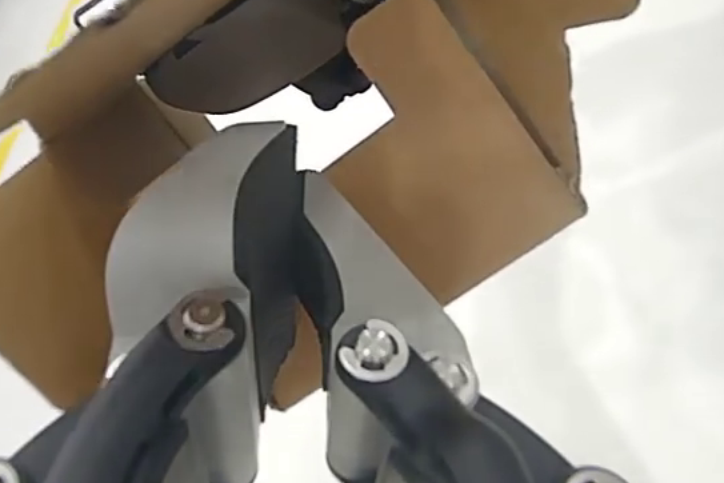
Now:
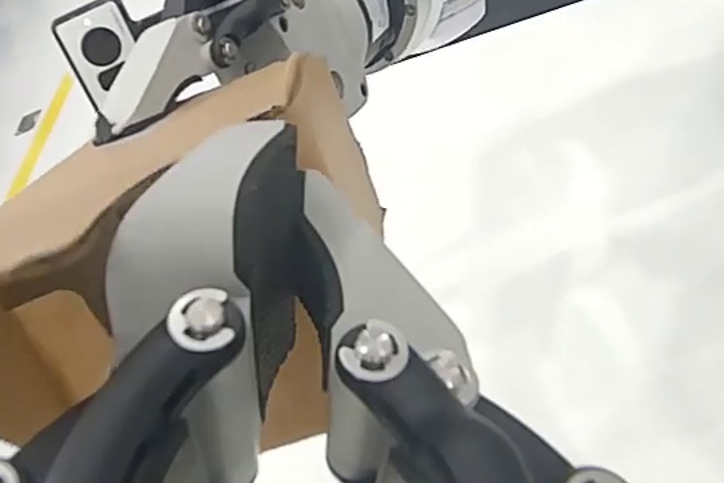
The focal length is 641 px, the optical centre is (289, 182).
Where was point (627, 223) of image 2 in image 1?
[652, 181]
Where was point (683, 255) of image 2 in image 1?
[711, 214]
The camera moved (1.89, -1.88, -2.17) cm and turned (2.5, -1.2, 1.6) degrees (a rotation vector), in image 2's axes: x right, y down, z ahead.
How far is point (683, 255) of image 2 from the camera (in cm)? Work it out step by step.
Same point in image 1: (711, 214)
Lens distortion: too large to triangulate
Depth by eye ≈ 41.9 cm
